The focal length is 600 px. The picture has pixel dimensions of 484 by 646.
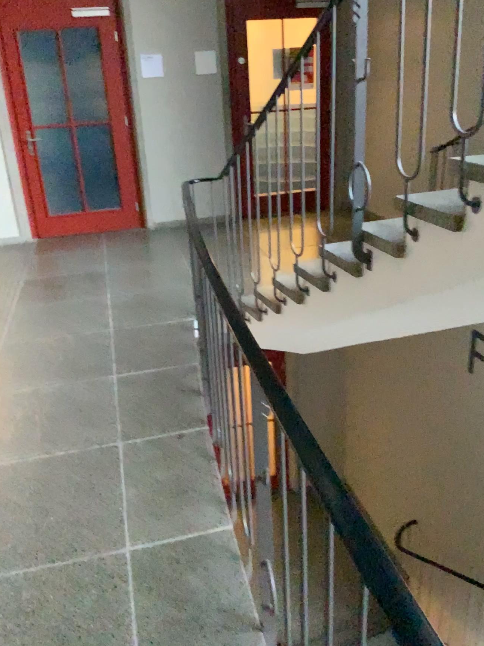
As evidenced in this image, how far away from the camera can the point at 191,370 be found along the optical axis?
3.42 metres

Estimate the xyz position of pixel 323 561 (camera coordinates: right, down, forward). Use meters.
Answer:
(0.17, 0.51, 1.28)

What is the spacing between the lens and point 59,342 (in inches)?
151

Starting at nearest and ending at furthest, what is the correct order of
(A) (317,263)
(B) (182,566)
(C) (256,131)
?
(B) (182,566)
(A) (317,263)
(C) (256,131)

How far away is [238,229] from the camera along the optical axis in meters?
3.65

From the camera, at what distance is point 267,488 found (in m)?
1.64

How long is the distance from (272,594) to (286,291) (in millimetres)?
1824

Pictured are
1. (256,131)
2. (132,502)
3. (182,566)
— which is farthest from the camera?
(256,131)

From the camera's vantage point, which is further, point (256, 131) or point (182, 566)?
point (256, 131)

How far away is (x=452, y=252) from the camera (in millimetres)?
1886

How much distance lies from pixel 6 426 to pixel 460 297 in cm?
218

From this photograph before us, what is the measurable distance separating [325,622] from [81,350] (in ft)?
8.70

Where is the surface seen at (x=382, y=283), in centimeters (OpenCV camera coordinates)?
(55, -16, 234)

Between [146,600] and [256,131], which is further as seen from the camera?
[256,131]

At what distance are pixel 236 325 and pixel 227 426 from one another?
41 cm

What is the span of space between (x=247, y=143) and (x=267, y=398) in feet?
6.96

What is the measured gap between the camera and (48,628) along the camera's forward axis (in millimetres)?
1836

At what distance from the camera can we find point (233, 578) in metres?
1.98

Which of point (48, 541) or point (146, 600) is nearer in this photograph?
point (146, 600)

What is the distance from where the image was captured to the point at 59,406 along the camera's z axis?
3080 mm

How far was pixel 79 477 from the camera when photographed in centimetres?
252

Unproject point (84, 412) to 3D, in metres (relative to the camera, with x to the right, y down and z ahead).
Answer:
(-0.79, 0.45, 3.02)

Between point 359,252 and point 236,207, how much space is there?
1314 mm
